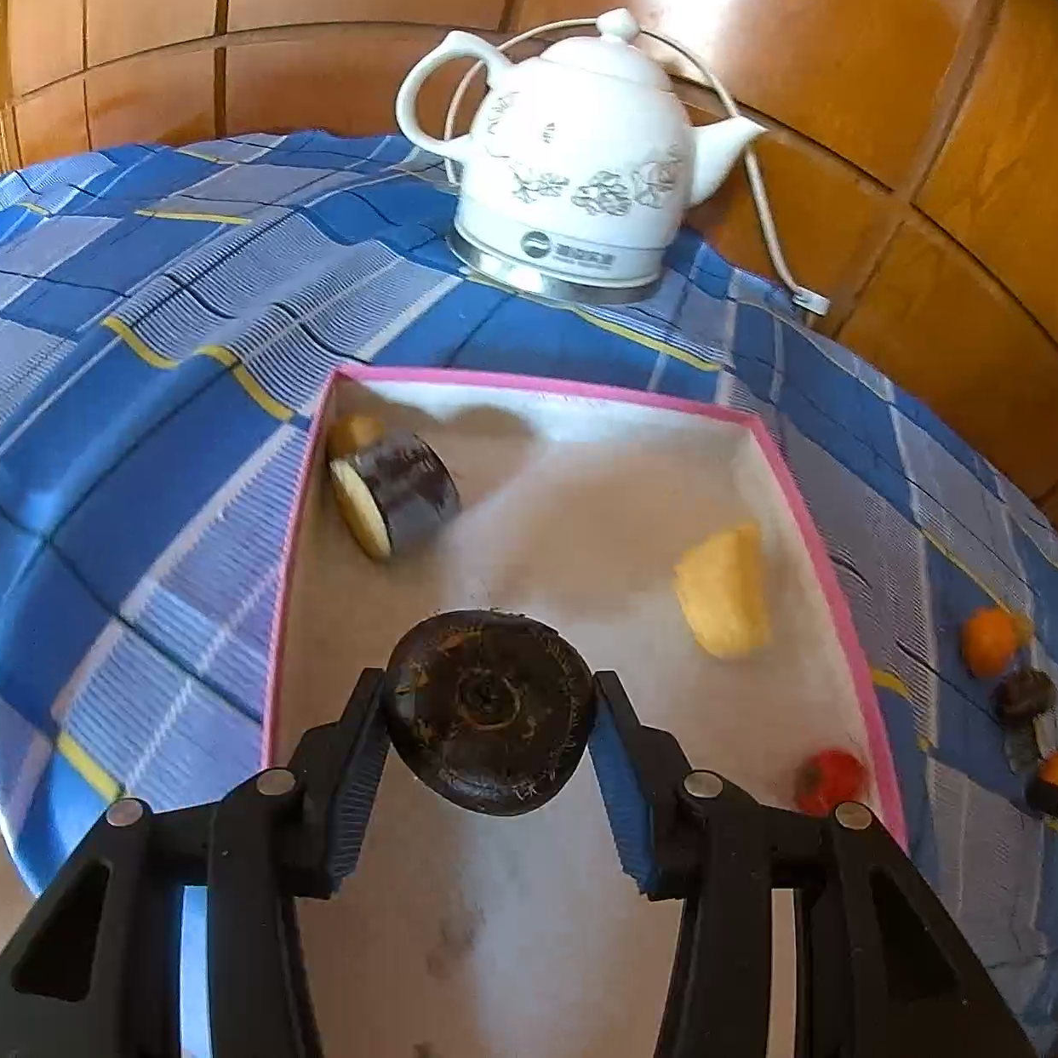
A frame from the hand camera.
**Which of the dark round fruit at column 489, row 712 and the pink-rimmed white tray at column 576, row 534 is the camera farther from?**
pink-rimmed white tray

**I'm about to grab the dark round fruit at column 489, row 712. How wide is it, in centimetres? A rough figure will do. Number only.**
4

